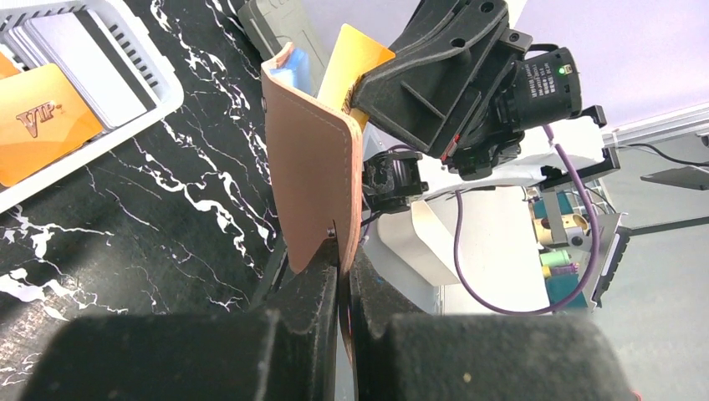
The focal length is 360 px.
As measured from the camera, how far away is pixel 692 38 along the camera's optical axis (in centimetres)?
59.4

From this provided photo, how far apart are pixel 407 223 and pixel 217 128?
39.5cm

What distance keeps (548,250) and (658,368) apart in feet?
3.04

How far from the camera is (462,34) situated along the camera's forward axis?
8.37 inches

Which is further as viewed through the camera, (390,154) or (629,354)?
(629,354)

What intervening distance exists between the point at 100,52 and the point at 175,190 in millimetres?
129

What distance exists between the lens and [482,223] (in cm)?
284.0

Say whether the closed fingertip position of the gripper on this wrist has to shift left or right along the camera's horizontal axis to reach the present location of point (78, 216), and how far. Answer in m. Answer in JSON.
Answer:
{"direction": "left", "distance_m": 0.200}

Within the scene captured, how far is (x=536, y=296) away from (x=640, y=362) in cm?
62.2

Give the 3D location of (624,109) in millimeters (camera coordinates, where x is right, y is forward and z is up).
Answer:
(545, 705, 186)

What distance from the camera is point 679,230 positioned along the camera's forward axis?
94.49 inches

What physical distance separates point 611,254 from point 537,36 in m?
0.41

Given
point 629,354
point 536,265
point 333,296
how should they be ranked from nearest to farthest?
point 333,296 → point 629,354 → point 536,265

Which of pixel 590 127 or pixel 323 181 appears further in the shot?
pixel 590 127

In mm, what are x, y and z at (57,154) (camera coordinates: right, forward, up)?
(-201, 247, 35)

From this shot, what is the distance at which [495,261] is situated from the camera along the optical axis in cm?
261.5

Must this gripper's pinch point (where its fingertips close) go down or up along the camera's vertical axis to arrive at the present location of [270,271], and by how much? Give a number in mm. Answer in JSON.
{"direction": "down", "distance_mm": 64}

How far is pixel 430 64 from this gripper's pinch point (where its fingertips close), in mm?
128

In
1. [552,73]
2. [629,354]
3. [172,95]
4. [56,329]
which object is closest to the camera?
[56,329]

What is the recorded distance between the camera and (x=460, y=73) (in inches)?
8.96

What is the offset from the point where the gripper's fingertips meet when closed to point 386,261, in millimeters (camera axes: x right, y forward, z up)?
(80, 575, -96)

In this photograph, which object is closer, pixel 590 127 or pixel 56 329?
pixel 56 329

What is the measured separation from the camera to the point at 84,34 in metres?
0.28

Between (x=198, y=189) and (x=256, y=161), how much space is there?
102 millimetres

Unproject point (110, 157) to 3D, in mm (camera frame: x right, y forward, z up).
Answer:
(-199, 300, 39)

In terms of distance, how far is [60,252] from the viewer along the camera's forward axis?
0.25m

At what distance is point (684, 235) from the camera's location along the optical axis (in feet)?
7.77
